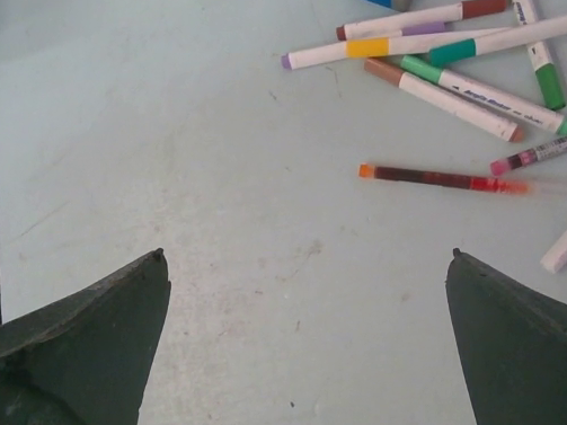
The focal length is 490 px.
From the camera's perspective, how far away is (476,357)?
119mm

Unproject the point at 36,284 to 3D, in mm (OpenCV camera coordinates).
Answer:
(-199, 58, 405)

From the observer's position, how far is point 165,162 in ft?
1.288

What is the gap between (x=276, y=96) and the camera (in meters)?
0.376

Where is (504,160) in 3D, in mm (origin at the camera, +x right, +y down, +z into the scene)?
(148, -35, 317)

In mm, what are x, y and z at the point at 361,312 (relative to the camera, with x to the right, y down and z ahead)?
(54, 69, 331)

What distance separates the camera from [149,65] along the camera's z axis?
1.354ft

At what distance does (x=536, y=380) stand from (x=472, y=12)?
31.9cm

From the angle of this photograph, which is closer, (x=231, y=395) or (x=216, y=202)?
(x=231, y=395)

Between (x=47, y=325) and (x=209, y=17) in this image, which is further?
(x=209, y=17)

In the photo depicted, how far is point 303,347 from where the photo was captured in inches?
13.29

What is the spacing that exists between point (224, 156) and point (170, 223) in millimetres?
67

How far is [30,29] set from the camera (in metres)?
0.455

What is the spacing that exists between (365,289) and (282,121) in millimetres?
140

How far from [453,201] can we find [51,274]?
0.318 m

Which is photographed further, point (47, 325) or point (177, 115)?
point (177, 115)

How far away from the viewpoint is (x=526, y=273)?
30.7 cm

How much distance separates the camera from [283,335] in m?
0.343

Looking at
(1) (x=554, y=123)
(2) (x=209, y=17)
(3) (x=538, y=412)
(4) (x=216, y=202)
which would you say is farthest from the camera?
(2) (x=209, y=17)

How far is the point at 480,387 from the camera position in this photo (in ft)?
0.384

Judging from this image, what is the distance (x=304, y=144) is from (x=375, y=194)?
0.066 m

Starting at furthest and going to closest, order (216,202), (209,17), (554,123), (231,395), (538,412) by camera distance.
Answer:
(209,17) > (216,202) > (231,395) > (554,123) > (538,412)

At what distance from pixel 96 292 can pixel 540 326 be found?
9.1 cm
